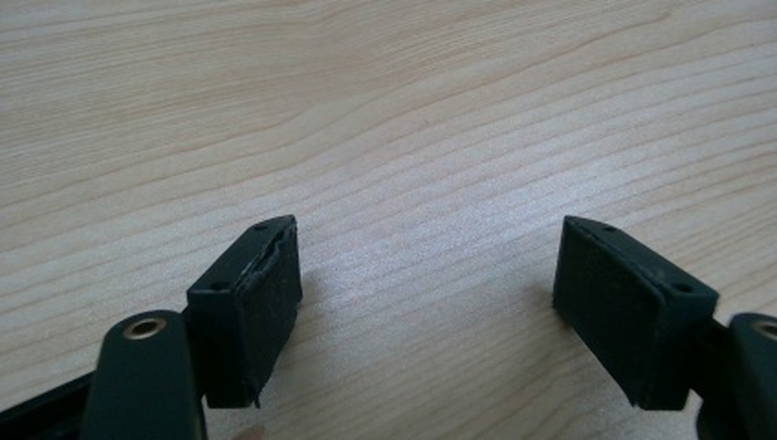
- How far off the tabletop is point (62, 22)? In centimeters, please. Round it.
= 0
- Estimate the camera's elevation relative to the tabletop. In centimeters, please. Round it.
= 10
